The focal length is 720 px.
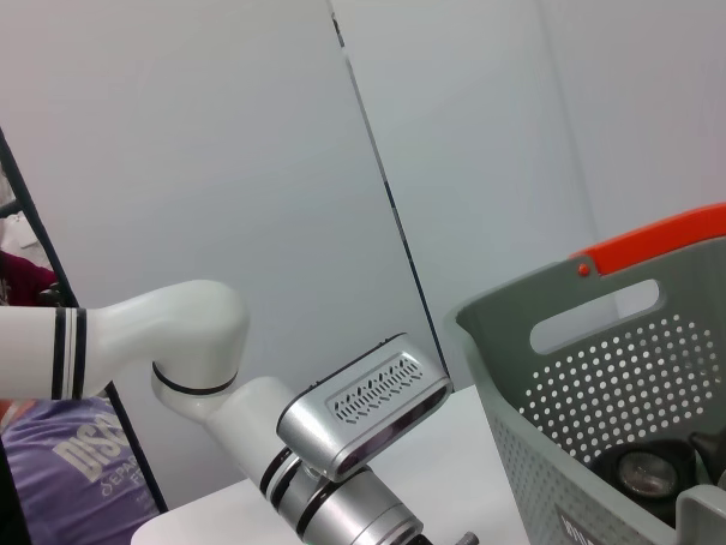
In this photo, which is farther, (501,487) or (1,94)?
(1,94)

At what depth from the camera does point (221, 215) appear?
0.844 metres

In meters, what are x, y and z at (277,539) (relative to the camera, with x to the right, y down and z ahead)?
(-0.079, 0.249, 0.681)

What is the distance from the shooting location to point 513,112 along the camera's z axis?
856mm

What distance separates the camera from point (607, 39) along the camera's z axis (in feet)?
2.439

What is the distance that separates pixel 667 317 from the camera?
578 millimetres

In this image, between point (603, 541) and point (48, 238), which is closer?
point (603, 541)

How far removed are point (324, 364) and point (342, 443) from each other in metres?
0.485

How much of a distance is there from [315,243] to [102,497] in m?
0.662

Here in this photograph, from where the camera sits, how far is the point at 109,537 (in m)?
1.225

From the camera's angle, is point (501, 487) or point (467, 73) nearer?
point (501, 487)

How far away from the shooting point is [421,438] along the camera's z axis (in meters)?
0.774

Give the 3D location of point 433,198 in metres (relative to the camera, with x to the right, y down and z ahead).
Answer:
(0.085, -0.089, 0.872)

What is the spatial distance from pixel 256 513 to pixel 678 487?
0.418 metres

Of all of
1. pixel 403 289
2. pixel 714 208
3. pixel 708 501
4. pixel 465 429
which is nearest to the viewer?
pixel 708 501

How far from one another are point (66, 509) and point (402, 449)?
0.720m

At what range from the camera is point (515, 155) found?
0.869 meters

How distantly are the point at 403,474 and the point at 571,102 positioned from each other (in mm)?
449

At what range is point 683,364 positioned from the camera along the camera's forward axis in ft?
1.919

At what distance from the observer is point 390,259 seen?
0.882 m

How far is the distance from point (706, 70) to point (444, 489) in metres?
0.444

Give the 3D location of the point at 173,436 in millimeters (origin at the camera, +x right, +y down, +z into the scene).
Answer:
(-227, 197, 876)

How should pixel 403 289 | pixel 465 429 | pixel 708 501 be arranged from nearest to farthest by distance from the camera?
pixel 708 501 → pixel 465 429 → pixel 403 289
